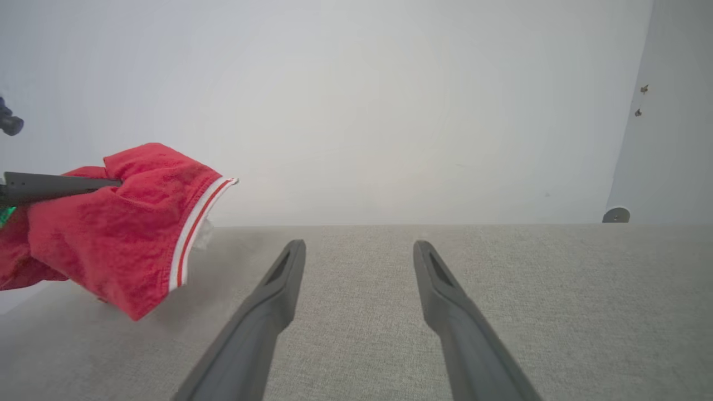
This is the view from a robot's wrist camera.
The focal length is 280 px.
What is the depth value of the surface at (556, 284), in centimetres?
About 24.0 centimetres.
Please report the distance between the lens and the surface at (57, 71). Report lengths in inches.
About 25.7 inches.
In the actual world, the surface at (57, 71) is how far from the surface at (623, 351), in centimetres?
About 113.1 centimetres.
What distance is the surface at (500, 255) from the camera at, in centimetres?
About 29.0 centimetres.
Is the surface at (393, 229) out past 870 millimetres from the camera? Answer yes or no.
No.
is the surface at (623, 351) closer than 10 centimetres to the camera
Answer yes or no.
No.
